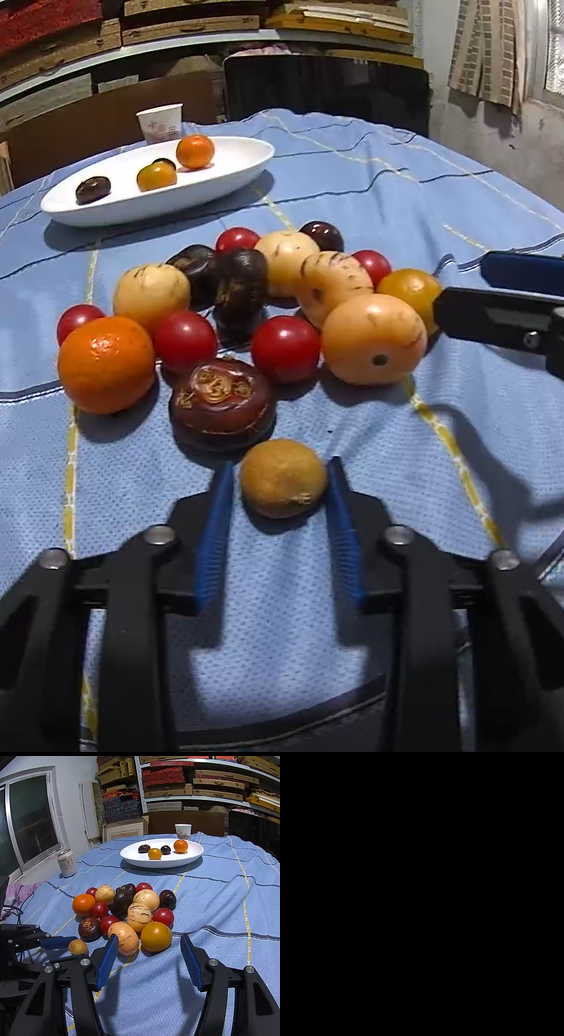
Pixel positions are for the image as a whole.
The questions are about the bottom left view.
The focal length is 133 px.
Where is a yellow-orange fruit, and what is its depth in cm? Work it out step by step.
Pixel: (156, 936)
Opposite edges: (140, 936), (172, 936)
Span in the image = 172 - 140 = 32 px
Real span: about 3.6 cm
Distance = focal length * real span / span in the image = 133 * 3.6 / 32 = 15.0 cm
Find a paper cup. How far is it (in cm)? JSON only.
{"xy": [183, 831], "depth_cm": 48.5}
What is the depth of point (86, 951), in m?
0.157
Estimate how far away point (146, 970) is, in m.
0.136
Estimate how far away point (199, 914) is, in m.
0.200
